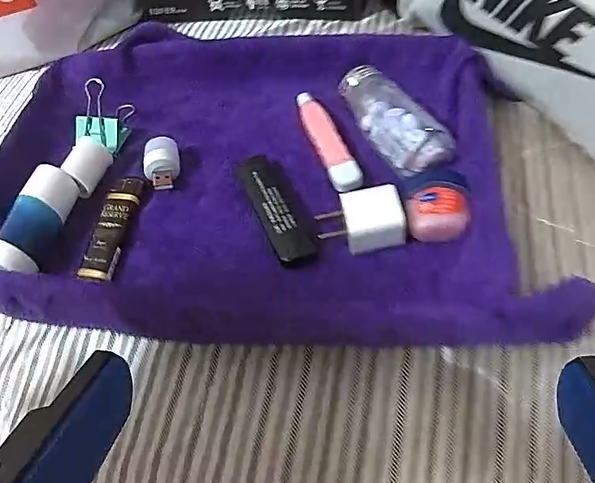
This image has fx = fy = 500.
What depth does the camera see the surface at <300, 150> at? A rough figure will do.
310 millimeters

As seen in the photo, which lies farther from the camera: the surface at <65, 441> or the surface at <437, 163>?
The surface at <437, 163>

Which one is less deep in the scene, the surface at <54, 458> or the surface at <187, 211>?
The surface at <54, 458>

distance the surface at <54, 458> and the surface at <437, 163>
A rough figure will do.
247 millimeters

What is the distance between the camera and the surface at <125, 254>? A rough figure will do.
285 millimeters

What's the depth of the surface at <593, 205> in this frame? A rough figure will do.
264 millimeters

